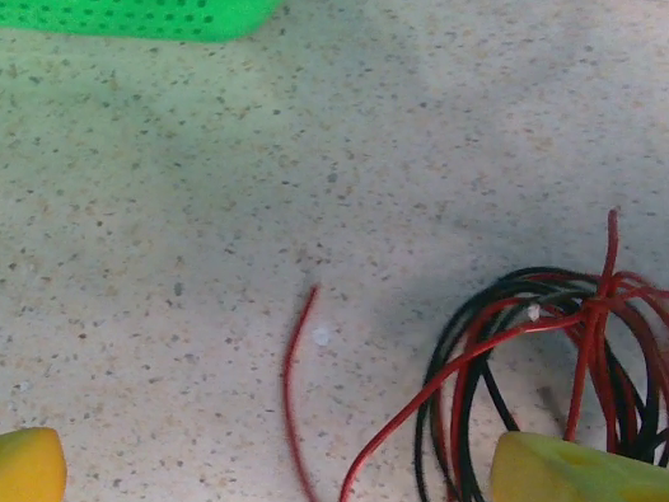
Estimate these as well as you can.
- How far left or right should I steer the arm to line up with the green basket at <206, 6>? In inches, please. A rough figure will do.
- Left: 1 inch
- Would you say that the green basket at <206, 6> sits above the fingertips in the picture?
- Yes
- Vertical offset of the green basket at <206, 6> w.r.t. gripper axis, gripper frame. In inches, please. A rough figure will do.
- Up: 3 inches
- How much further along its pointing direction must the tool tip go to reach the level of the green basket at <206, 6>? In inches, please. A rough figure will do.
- Roughly 5 inches
